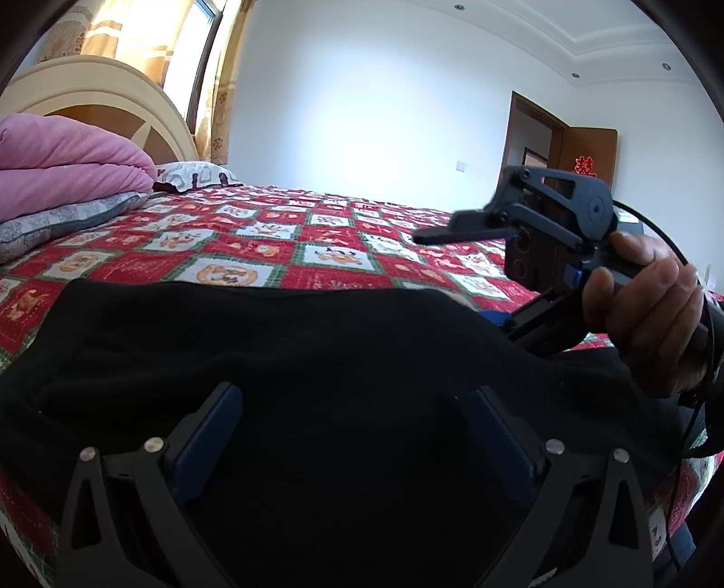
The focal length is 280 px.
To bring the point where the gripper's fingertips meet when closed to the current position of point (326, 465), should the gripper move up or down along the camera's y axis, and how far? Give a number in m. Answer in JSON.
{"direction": "down", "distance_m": 0.025}

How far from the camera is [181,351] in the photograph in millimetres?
108

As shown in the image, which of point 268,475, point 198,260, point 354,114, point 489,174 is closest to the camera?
point 268,475

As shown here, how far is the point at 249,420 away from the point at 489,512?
0.342 feet

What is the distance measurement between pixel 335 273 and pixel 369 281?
0.032m

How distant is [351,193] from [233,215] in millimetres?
1962

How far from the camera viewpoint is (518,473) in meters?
0.062

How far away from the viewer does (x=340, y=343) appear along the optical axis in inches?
5.23

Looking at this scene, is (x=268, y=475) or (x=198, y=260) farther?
(x=198, y=260)

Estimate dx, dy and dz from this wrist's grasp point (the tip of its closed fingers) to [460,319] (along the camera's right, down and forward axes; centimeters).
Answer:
(6.3, -2.8, 2.4)

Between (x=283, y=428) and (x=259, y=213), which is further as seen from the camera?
(x=259, y=213)

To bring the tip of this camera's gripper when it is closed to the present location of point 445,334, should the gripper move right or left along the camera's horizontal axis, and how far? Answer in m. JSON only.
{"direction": "right", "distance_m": 0.051}

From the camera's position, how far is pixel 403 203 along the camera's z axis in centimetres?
233.1

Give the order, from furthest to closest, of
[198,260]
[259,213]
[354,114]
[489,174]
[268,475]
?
[489,174] → [354,114] → [259,213] → [198,260] → [268,475]

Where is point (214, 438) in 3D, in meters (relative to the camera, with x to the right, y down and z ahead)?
(-0.048, 0.045, 0.079)

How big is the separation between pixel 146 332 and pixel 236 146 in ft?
8.076

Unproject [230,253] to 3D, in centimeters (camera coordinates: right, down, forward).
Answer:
(-12.8, -5.7, 26.2)

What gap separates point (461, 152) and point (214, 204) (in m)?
2.397

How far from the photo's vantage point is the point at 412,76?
176.6 centimetres

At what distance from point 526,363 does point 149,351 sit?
20.0 cm

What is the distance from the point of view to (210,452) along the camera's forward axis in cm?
7.5

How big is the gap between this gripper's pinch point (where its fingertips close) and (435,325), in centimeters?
5.6

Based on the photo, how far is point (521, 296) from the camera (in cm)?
35.6

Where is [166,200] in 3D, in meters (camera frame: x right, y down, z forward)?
(-0.502, -0.290, 0.575)

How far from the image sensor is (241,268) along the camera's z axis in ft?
0.772

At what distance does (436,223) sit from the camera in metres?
0.938

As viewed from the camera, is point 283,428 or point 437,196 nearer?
point 283,428
